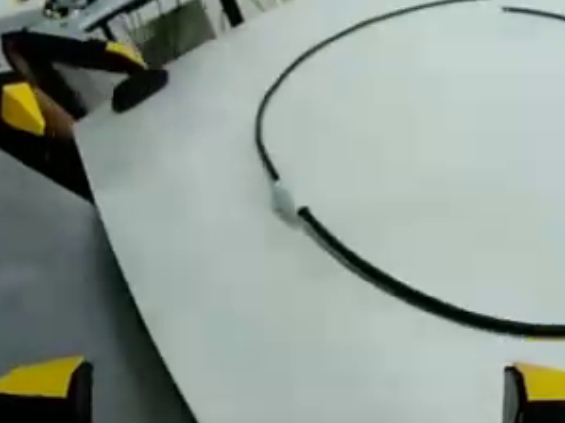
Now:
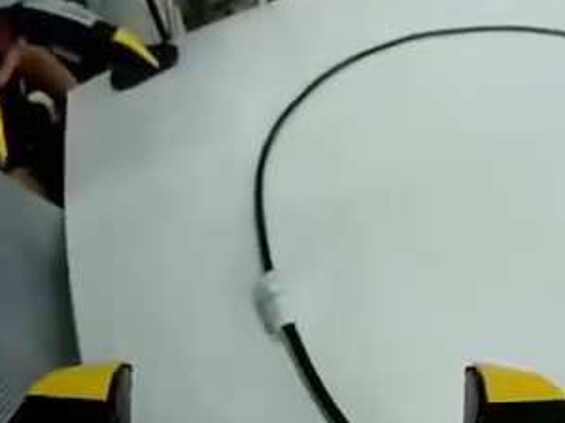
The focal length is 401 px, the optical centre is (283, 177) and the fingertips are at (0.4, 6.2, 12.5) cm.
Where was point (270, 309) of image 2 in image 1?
[285, 202]
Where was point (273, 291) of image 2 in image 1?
[283, 189]
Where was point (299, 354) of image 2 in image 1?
[317, 227]
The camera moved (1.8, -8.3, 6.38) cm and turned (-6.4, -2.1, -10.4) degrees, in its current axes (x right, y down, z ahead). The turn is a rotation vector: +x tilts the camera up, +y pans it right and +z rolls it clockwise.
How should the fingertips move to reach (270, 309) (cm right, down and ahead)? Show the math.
Match in image 1: (285, 202)
Lens distortion: small
With the camera's turn undone = (285, 202) rotated by (6.4, 2.1, 10.4) degrees = (299, 159)
Disparity in y = 159 − 309 = -150 px
Pixels from centre = 159 − 177 = -18 px
Depth = (focal length × move down − pixels from centre × move ahead) / disparity = (401 × (-8.3) − (-18) × 6.38) / (-150) = (-3328.3 − (-114.84)) / (-150) = -3213.46 / (-150) = 21.4 cm
Right of the camera ≈ -0.7 cm
Down from the camera ≈ 7.4 cm
Offset = (right, down, depth) − fingertips = (-0.7, 7.4, 21.4) − (0.4, 6.2, 12.5) = (-1.1, 1.2, 8.9) cm
If I closed now, would that point be between the fingertips? no
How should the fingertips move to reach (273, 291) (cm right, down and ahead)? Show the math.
Match in image 1: (283, 189)
Lens distortion: small
With the camera's turn undone = (283, 189) rotated by (6.4, 2.1, 10.4) degrees = (300, 146)
Disparity in y = 146 − 291 = -145 px
Pixels from centre = 146 − 177 = -31 px
Depth = (focal length × move down − pixels from centre × move ahead) / disparity = (401 × (-8.3) − (-31) × 6.38) / (-145) = (-3328.3 − (-197.78)) / (-145) = -3130.52 / (-145) = 21.6 cm
Right of the camera ≈ -0.6 cm
Down from the camera ≈ 6.3 cm
Offset = (right, down, depth) − fingertips = (-0.6, 6.3, 21.6) − (0.4, 6.2, 12.5) = (-1.0, 0.1, 9.1) cm
If I closed now, would that point be between the fingertips? no
